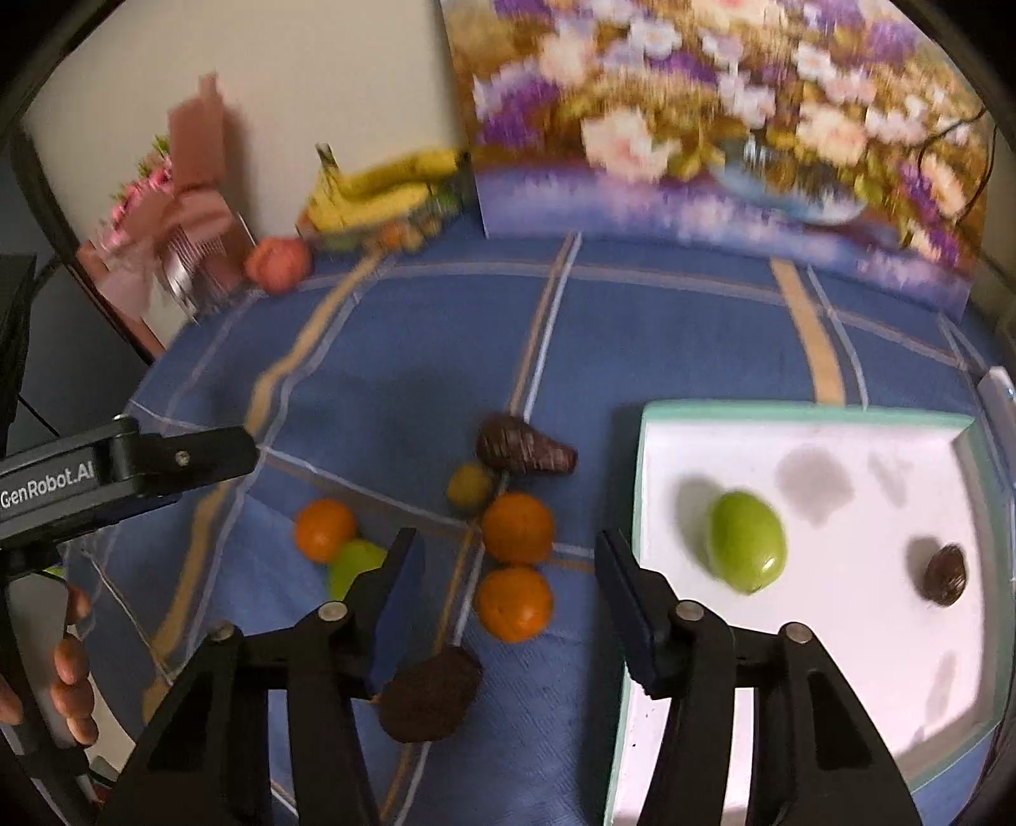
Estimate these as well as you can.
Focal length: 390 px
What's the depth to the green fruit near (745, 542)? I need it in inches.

About 5 inches

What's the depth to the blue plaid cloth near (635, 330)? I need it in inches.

About 10 inches

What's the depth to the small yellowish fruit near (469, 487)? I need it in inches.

About 8 inches

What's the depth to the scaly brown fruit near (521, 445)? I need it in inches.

About 8 inches

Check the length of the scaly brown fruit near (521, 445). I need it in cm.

About 5 centimetres

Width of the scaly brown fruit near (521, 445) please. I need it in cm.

About 3 centimetres

